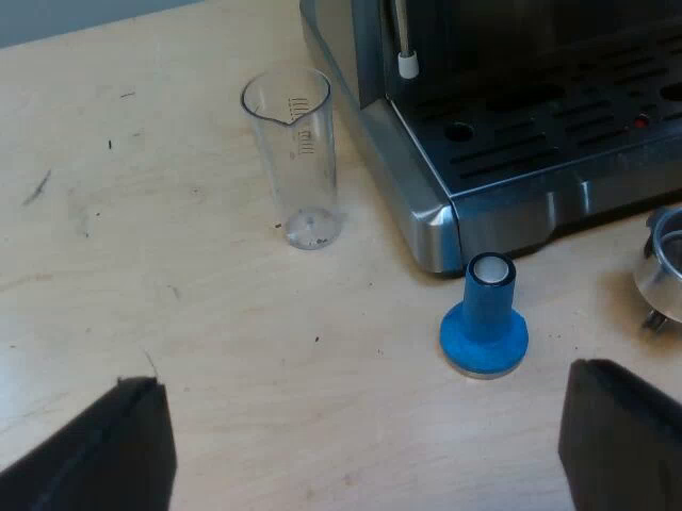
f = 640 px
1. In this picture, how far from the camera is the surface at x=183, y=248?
457 mm
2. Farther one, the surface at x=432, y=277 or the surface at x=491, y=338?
the surface at x=432, y=277
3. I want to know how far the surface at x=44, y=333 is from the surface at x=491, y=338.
282 mm
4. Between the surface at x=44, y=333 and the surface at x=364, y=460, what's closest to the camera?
the surface at x=364, y=460
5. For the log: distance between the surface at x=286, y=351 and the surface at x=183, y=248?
120 mm
